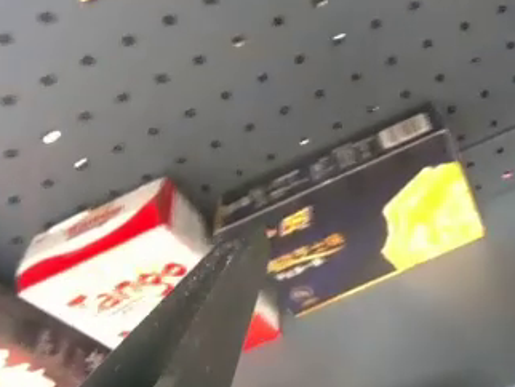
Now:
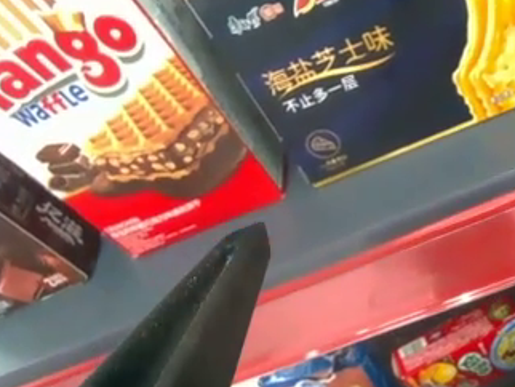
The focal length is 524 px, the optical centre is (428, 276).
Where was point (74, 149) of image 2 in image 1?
out of view
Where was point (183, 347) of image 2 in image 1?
on the gripper
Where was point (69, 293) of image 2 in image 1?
out of view
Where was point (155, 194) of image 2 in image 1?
out of view
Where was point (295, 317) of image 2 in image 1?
out of view
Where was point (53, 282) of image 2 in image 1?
out of view
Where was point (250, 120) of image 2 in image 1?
out of view
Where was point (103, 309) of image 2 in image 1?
out of view
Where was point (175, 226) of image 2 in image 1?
out of view
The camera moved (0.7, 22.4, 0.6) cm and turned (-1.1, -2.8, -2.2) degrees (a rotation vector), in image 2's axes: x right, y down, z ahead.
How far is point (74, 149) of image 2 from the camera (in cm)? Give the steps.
Same point in image 1: out of view, so can't triangulate
Depth: about 23.2 cm
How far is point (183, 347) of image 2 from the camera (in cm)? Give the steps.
Same point in image 1: it moves with the camera, so can't triangulate
Depth: about 8.8 cm
